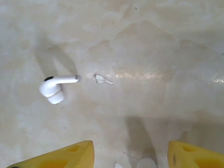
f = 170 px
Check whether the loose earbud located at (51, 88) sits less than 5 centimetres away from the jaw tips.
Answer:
No
